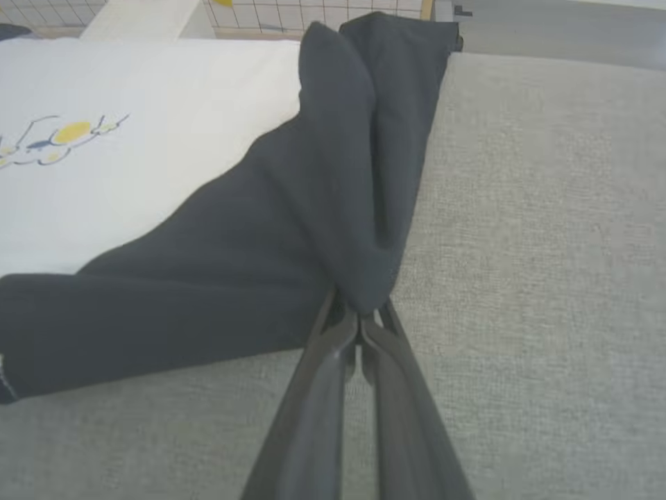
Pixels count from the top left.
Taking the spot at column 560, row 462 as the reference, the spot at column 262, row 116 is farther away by 83 millimetres.
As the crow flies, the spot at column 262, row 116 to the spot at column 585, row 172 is 200 millimetres.
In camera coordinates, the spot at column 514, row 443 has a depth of 139 millimetres.
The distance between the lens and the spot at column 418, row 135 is 193 millimetres.
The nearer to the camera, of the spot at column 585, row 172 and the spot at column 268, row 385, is the spot at column 268, row 385.
